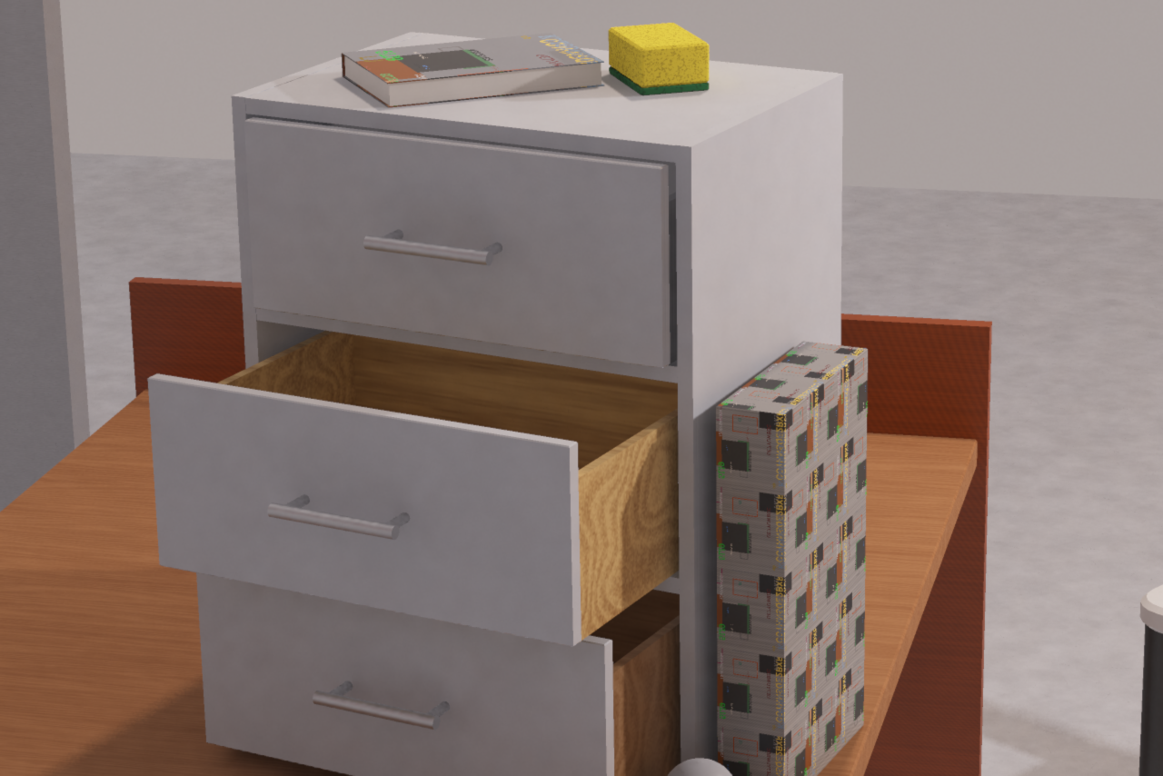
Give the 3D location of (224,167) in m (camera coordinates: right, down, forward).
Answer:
(-0.822, -0.508, 7.275)

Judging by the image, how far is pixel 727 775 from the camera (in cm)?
237.8

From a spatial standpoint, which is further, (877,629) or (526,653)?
(877,629)

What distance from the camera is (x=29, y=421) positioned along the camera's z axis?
3647 millimetres

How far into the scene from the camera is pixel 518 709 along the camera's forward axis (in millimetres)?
2376

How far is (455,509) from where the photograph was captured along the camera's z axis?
90.27 inches

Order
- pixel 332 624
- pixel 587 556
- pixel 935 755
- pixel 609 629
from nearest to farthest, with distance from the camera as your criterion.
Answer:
1. pixel 587 556
2. pixel 332 624
3. pixel 609 629
4. pixel 935 755

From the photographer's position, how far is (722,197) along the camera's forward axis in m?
2.351

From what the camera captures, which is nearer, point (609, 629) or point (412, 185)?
point (412, 185)

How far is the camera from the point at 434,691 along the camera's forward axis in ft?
7.906

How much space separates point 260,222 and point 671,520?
40.6 cm

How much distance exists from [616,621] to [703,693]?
0.216m

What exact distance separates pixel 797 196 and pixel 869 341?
2.612ft

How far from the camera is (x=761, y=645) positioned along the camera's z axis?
7.855 ft

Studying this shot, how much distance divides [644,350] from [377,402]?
366mm

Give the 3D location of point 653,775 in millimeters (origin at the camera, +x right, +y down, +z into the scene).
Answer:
(56, 299, 2431)

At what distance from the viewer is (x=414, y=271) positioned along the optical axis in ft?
7.964

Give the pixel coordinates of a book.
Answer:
[471, 69]
